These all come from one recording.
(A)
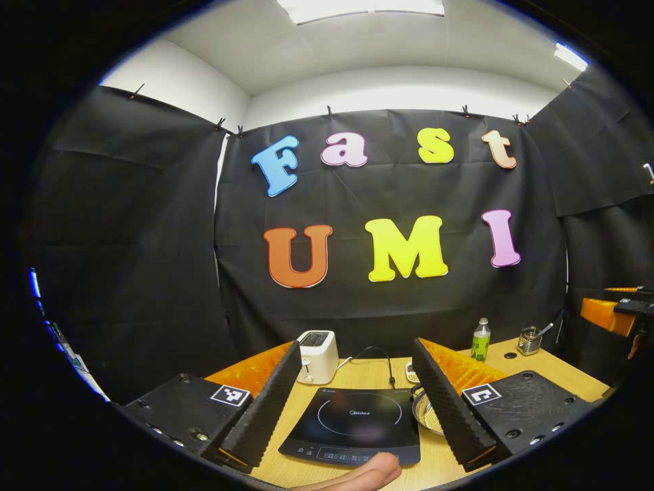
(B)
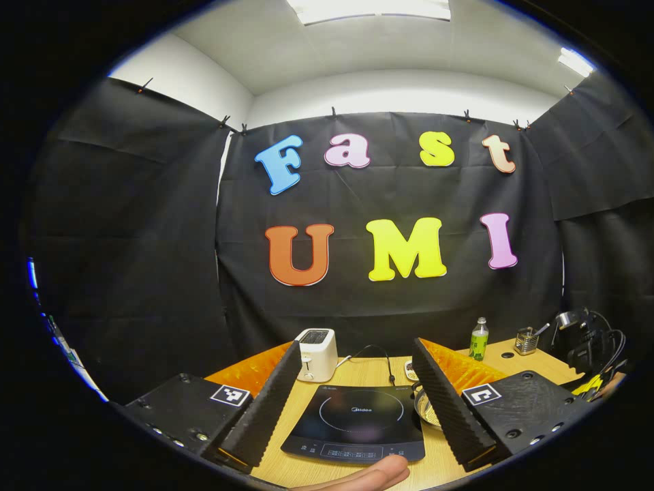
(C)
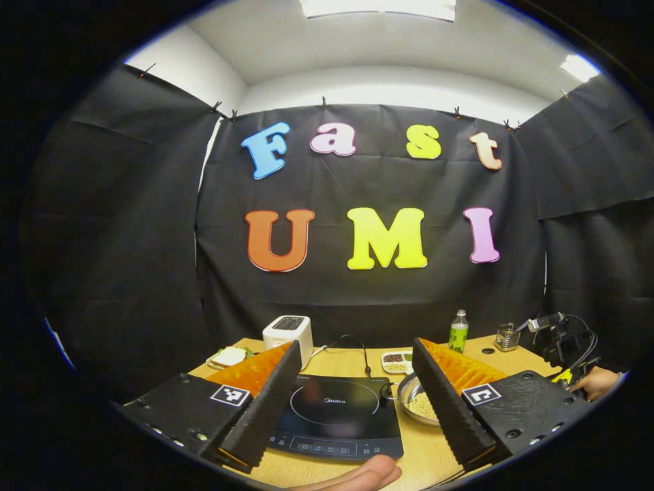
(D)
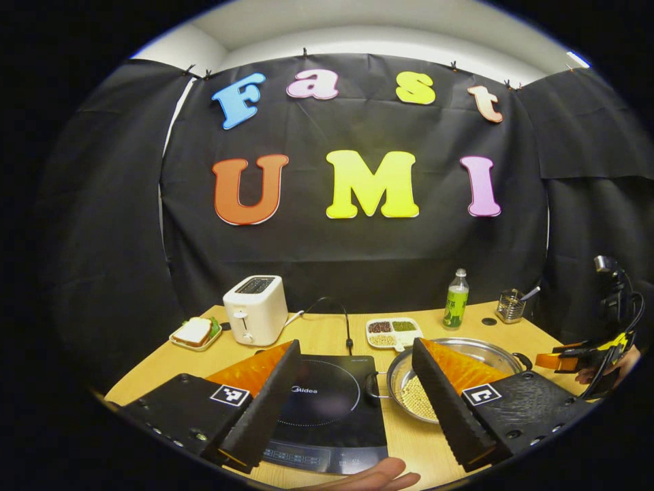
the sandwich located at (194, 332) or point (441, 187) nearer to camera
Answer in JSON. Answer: {"result": "sandwich located at (194, 332)"}
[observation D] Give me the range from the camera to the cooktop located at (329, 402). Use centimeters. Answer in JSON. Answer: {"result_cm": 26.3}
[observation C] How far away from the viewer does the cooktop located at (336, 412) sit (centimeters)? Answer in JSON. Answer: {"result_cm": 32.1}
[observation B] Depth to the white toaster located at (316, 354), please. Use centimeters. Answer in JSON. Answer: {"result_cm": 55.8}
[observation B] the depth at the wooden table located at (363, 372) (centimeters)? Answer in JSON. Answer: {"result_cm": 62.2}
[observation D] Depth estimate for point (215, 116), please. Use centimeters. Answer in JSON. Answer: {"result_cm": 70.9}
